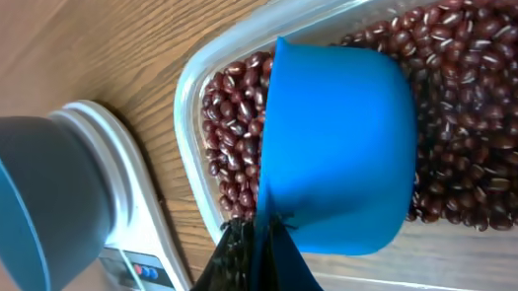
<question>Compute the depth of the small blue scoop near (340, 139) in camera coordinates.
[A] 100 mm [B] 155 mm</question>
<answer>A</answer>
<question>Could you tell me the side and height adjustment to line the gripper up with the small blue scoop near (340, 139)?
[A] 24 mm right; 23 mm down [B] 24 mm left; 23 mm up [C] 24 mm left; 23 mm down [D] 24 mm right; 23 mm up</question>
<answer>D</answer>
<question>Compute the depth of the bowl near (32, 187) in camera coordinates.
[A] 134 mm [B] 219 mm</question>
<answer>B</answer>
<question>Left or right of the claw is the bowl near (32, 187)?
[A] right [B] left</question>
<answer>B</answer>
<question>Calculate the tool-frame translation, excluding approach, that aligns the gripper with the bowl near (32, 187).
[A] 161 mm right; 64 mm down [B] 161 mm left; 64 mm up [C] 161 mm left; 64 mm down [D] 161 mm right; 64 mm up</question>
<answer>C</answer>
